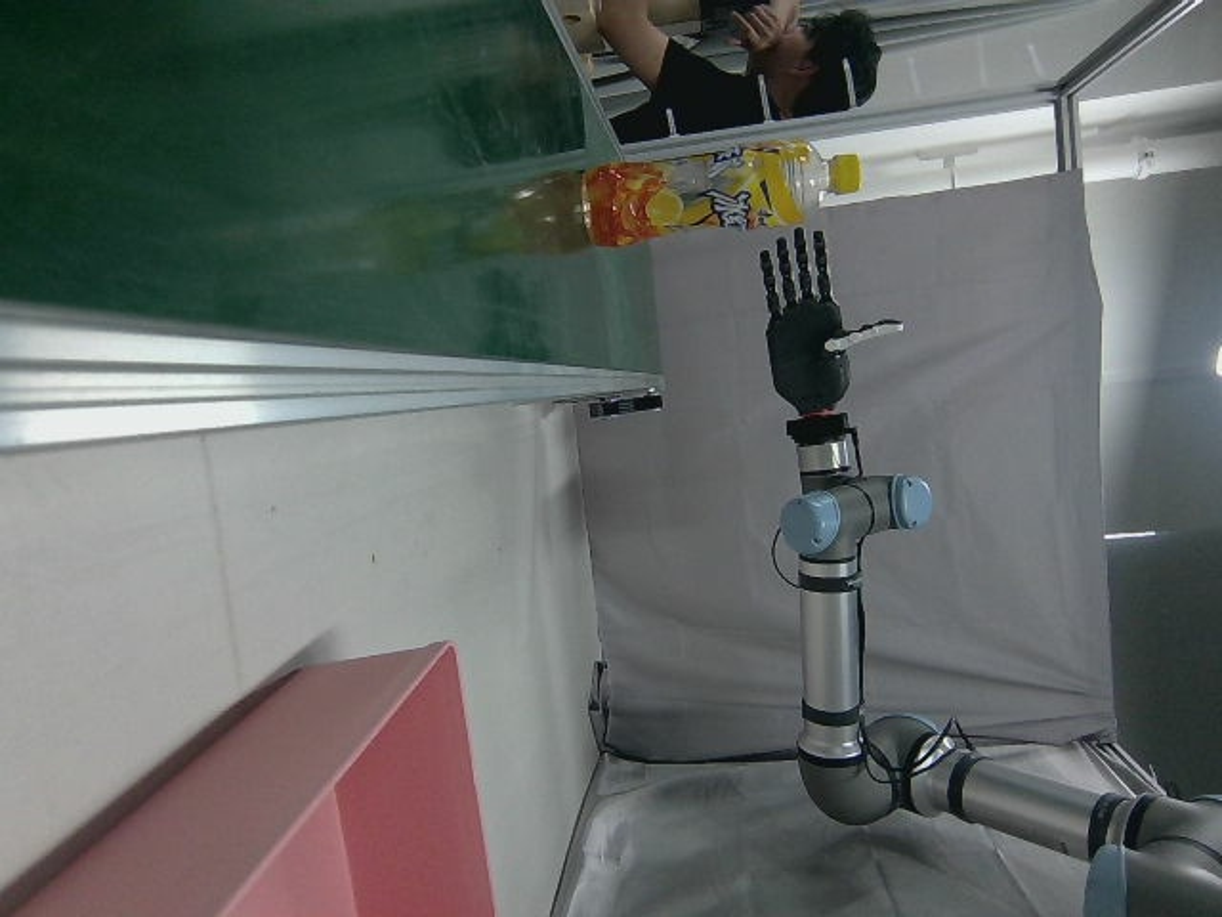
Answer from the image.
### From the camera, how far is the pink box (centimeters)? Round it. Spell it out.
Sixty-two centimetres

